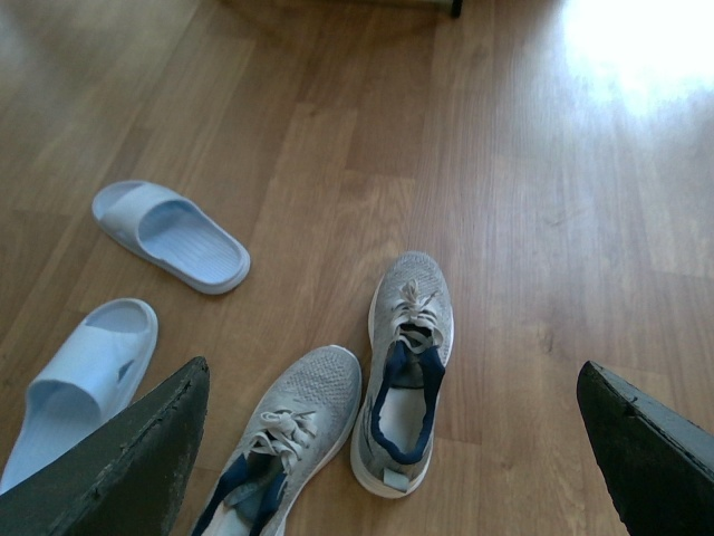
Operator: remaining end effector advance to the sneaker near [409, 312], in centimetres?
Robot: Approximately 30.6 centimetres.
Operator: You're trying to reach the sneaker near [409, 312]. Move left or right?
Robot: Right.
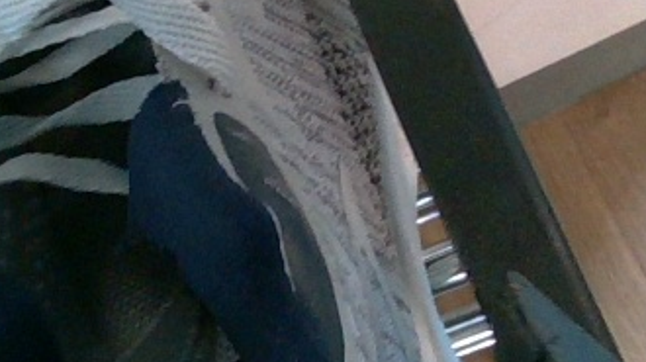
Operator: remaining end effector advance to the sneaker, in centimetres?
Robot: Approximately 1.2 centimetres.
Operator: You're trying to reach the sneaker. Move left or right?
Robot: Left.
